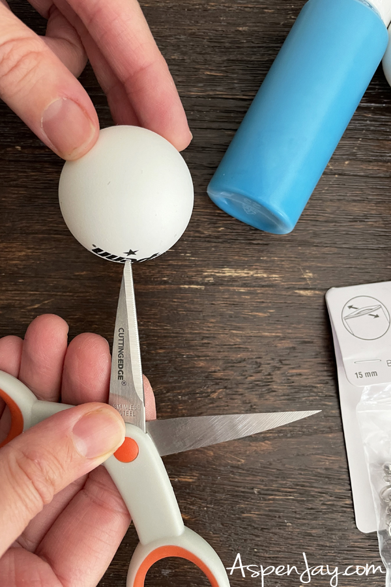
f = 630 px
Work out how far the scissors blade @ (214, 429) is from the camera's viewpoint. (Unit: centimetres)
about 20.2 centimetres
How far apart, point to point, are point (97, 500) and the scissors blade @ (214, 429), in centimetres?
about 4.7 centimetres
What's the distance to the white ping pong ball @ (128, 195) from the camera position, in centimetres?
about 18.1 centimetres
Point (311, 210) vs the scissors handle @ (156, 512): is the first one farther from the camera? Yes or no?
yes
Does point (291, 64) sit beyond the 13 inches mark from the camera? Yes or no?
no
